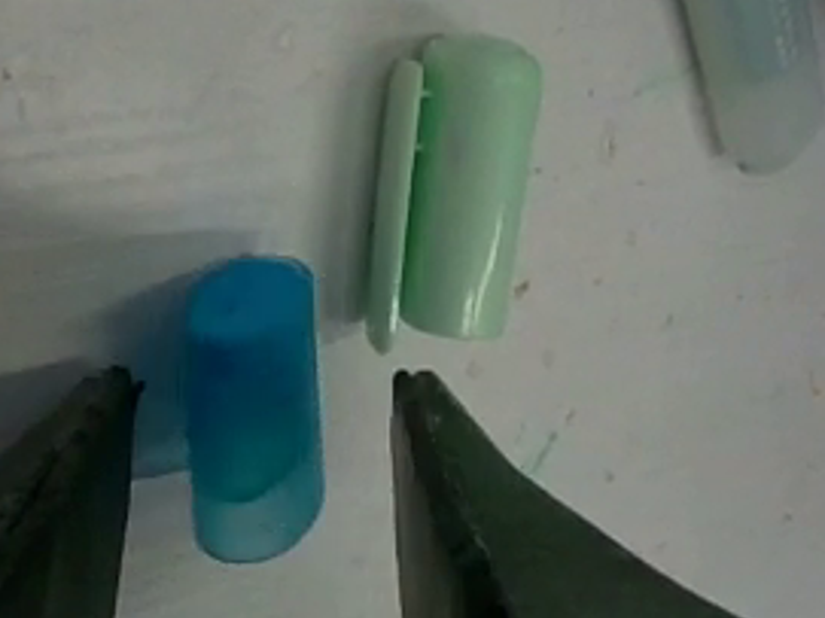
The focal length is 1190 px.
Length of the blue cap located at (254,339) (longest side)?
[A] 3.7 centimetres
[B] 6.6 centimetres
[A]
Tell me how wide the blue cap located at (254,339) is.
1.6 centimetres
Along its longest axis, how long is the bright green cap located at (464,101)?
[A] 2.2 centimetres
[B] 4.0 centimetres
[B]
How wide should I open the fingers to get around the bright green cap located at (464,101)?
1.9 centimetres
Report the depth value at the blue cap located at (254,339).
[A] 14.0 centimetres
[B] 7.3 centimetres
[A]
